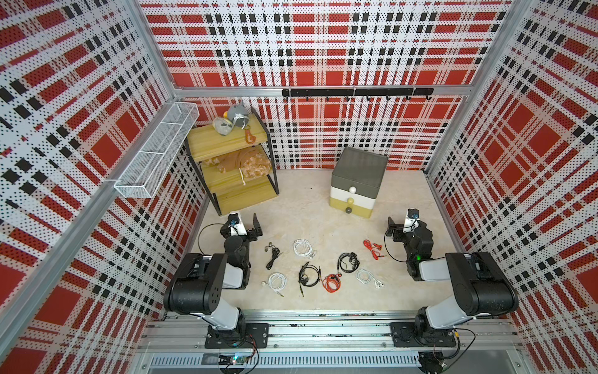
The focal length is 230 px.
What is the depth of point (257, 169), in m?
0.881
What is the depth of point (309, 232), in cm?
99.9
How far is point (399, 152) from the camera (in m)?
1.206
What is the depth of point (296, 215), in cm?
106.2
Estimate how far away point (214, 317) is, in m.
0.528
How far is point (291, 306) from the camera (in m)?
0.820
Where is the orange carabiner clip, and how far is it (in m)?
(250, 140), 0.868 m
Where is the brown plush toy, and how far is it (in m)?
(251, 163), 0.898 m
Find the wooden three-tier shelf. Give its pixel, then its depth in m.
(239, 172), 0.955 m
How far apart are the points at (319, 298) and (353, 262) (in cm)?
19.2
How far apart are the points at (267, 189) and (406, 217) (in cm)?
66.0
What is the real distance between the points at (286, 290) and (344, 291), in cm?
21.4
